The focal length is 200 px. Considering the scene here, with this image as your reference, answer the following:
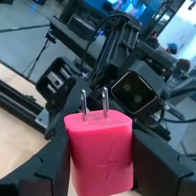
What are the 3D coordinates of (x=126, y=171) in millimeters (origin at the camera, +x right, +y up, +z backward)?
(14, -37, -101)

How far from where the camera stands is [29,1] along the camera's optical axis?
5026 mm

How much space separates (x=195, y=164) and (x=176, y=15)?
5.466 metres

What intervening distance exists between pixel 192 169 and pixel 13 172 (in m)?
0.058

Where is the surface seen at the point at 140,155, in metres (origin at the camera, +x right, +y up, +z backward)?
(0.019, -0.026, -0.088)

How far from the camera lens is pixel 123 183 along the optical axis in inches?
4.00

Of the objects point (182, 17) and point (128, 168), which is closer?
point (128, 168)

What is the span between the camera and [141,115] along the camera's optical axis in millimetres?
239

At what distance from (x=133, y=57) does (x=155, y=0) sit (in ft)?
3.303

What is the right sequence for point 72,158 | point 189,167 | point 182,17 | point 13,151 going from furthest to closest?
point 182,17 > point 13,151 > point 72,158 > point 189,167

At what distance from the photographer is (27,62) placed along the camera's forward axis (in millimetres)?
2567

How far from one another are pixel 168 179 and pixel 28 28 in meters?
4.088

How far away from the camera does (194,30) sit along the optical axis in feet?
15.826

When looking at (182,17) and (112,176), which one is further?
(182,17)

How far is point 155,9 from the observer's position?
119.0 cm

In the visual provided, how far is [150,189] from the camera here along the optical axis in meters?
0.080

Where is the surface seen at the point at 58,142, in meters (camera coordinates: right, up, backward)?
(-0.018, -0.020, -0.087)

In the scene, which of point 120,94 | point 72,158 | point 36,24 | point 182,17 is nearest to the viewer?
point 72,158

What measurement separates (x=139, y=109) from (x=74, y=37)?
0.690 meters

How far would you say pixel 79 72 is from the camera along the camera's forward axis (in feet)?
0.787

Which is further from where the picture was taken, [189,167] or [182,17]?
[182,17]

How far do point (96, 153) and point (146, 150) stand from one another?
25mm

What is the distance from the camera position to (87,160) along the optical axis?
0.311 ft
